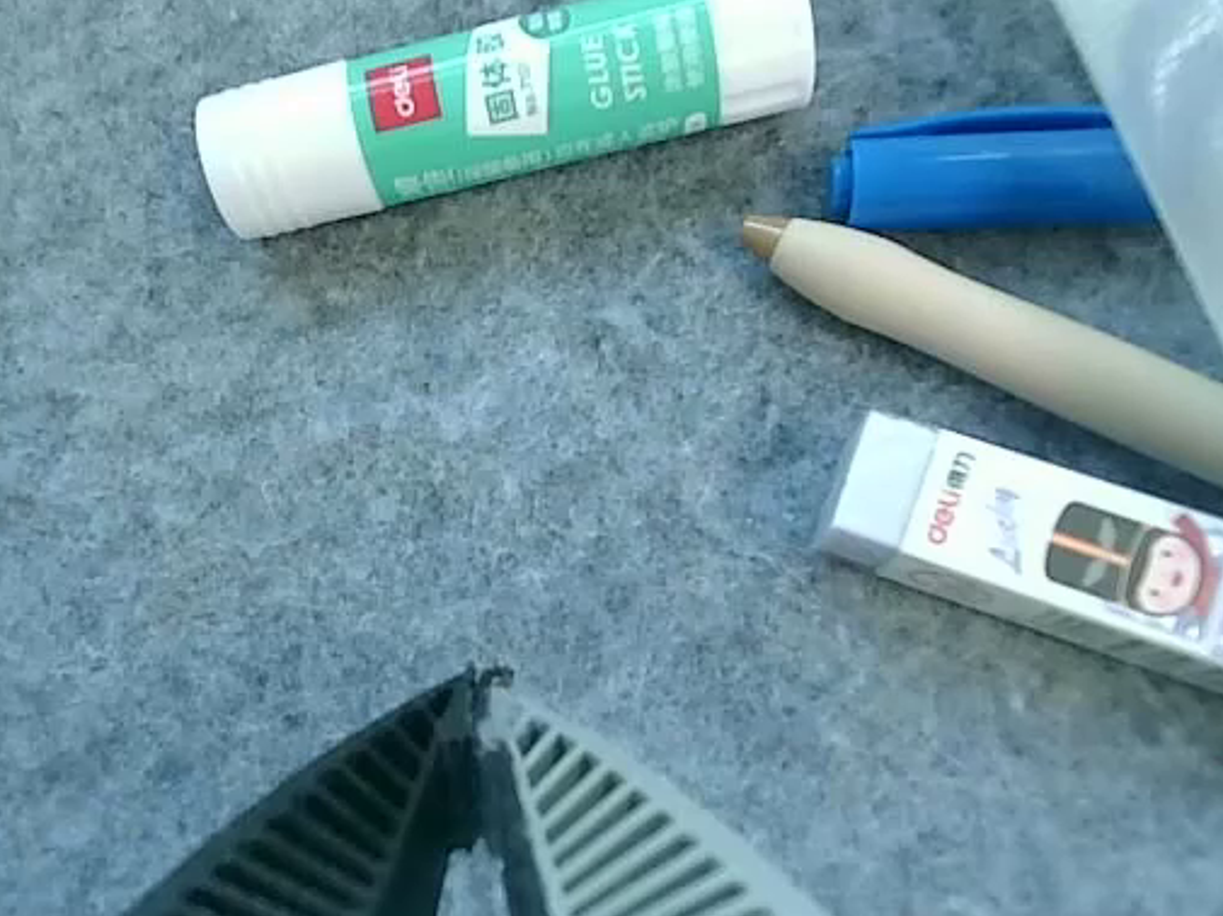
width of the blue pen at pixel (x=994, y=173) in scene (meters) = 0.016
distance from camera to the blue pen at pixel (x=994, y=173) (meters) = 0.146
